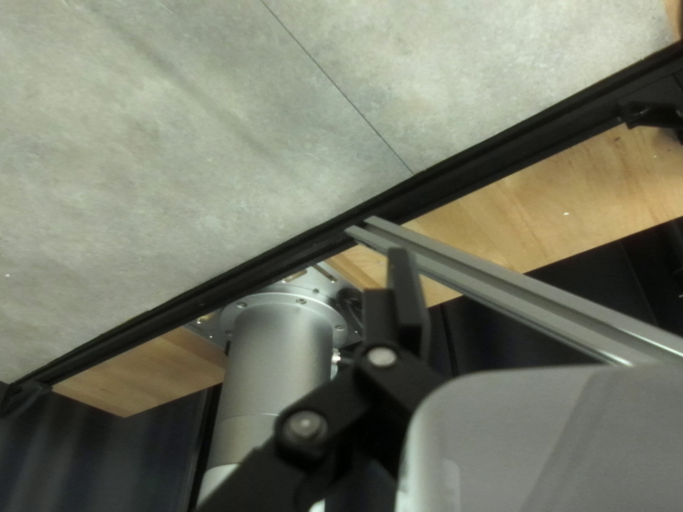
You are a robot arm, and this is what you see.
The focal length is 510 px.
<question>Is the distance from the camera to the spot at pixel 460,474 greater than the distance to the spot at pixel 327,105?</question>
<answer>no</answer>
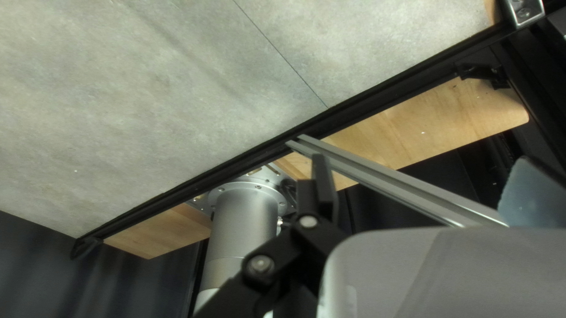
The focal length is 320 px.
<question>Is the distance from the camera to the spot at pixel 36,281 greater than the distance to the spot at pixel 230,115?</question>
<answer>yes</answer>
